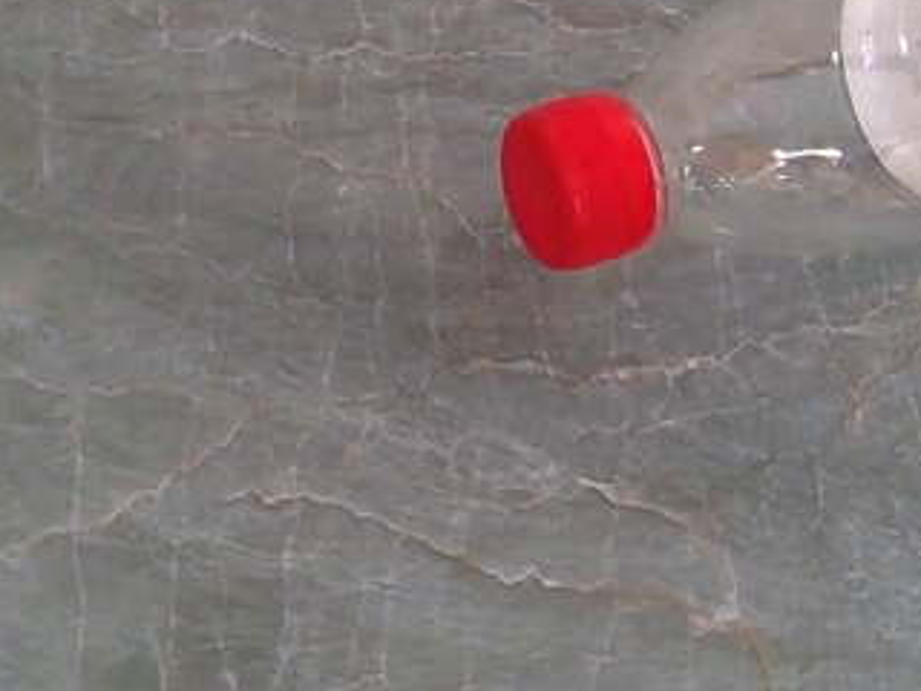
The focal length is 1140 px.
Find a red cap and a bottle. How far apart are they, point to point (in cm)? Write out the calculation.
Red cap: pixel (579, 162), depth ≈ 20.1 cm
Bottle: pixel (899, 87), depth ≈ 21.2 cm
Gap across the image ≈ 6.3 cm
Depth gap = 21.2 − 20.1 = 1.1 cm
Total distance = √(gap across the image² + depth gap²) = √(6.3² + 1.1²) = 6.4 cm
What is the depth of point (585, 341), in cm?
24.2
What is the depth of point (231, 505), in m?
0.216
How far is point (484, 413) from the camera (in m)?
0.232
